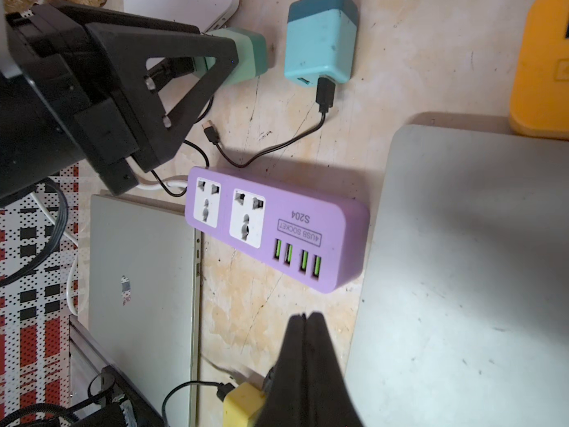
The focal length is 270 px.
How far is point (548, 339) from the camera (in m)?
0.112
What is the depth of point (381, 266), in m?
0.154
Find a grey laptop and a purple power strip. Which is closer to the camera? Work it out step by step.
Grey laptop: pixel (145, 271), depth ~ 33.5 cm
Purple power strip: pixel (299, 229), depth ~ 16.7 cm
Depths: 16.7 < 33.5
Closer: purple power strip
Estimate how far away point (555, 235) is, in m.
0.111
